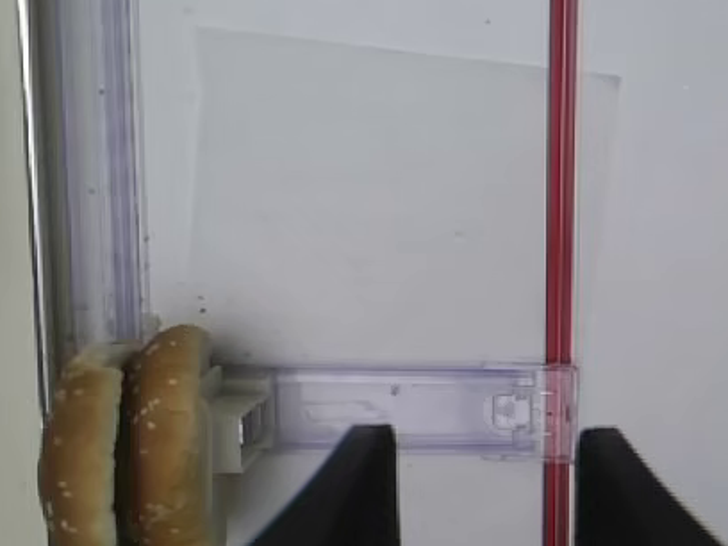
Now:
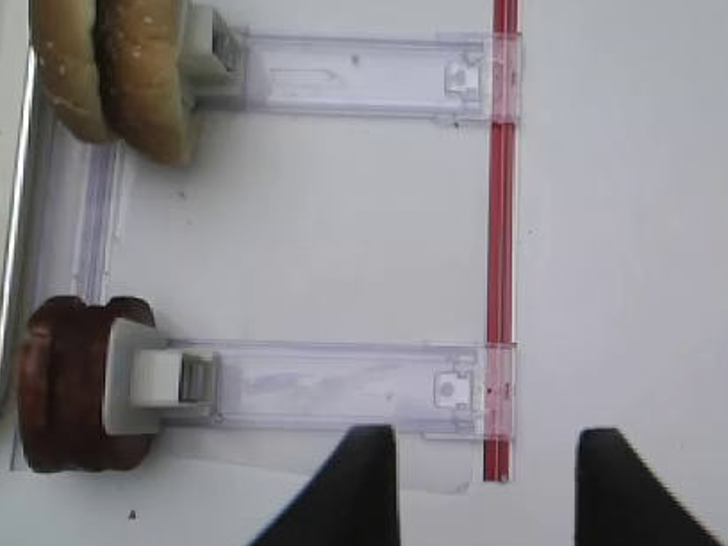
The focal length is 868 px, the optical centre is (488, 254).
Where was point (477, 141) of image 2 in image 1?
[528, 475]
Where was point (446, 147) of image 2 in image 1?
[495, 483]
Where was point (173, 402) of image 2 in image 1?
out of view
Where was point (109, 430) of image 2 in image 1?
out of view
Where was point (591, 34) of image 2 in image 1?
[654, 355]
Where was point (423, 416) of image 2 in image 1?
out of view
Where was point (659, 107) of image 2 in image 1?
[726, 437]
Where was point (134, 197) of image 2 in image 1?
hidden
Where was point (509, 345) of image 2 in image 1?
out of view
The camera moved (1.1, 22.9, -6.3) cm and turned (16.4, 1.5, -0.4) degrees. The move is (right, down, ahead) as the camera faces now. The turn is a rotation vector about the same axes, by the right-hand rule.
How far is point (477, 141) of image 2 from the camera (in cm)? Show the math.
Same point in image 1: (528, 475)
Lens distortion: small
With the camera's turn undone = (528, 475) rotated by (-16.4, -1.5, 0.4) degrees = (506, 769)
Disparity in y = 769 - 141 = 628 px
Pixels from centre = 769 - 254 = 515 px
Depth = (focal length * move down - pixels from centre * move ahead) / disparity = (868 * 22.9 - 515 * (-6.3)) / 628 = (19877.2 - (-3244.5)) / 628 = 23121.7 / 628 = 36.8 cm
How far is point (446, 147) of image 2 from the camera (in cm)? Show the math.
Same point in image 1: (495, 483)
Lens distortion: small
With the camera's turn undone = (495, 483) rotated by (-16.4, -1.5, 0.4) degrees = (469, 779)
Disparity in y = 779 - 147 = 632 px
Pixels from centre = 779 - 254 = 525 px
Depth = (focal length * move down - pixels from centre * move ahead) / disparity = (868 * 22.9 - 525 * (-6.3)) / 632 = (19877.2 - (-3307.5)) / 632 = 23184.7 / 632 = 36.7 cm
